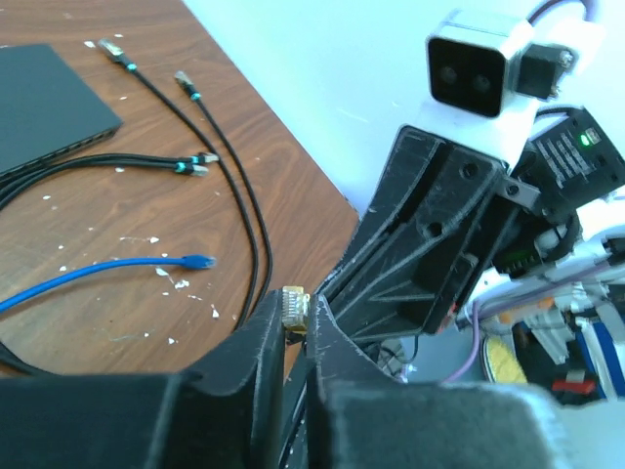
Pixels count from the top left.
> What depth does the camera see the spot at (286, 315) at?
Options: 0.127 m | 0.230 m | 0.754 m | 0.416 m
0.127 m
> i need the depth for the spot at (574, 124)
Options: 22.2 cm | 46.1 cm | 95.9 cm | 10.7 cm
22.2 cm
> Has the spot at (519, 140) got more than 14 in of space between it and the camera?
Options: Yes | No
No
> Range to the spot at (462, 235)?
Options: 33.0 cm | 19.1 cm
19.1 cm
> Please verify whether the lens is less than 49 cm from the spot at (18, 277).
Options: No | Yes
Yes
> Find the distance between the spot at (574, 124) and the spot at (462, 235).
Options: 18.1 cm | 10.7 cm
10.7 cm
